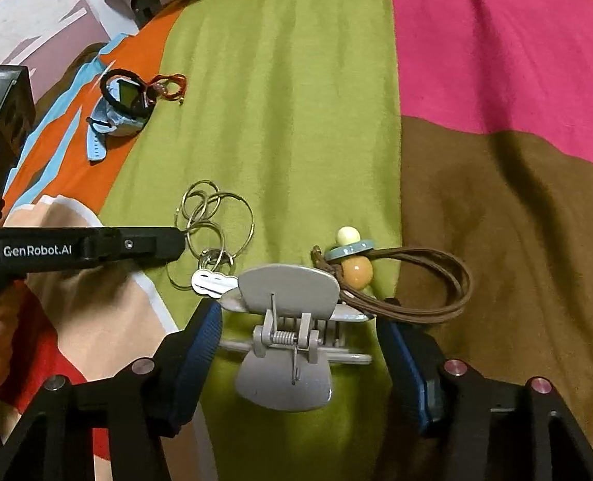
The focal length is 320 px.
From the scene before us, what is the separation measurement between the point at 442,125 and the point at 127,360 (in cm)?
21.0

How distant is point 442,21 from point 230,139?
0.544 ft

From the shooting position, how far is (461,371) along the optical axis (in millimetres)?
70

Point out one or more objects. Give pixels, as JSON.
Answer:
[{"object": "brown cord hair tie", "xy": [418, 283]}]

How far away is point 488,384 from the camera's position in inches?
2.48

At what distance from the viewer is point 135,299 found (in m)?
0.16

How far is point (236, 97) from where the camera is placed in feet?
0.66

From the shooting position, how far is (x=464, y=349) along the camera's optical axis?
0.344 feet

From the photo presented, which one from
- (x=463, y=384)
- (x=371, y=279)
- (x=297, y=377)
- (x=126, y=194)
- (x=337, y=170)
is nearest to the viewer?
(x=463, y=384)

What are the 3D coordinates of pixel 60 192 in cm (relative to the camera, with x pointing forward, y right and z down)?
(23.6, -22.3, -4.2)

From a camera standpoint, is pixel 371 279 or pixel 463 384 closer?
pixel 463 384

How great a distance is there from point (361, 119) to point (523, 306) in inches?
5.09

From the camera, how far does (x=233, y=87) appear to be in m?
0.20

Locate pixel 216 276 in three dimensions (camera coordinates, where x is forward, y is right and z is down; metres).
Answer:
(0.156, -0.040, 0.018)

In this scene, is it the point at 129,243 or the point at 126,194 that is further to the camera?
the point at 126,194

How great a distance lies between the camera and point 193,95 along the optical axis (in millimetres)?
216

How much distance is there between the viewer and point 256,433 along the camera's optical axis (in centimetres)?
11.7

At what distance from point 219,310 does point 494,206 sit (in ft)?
0.42
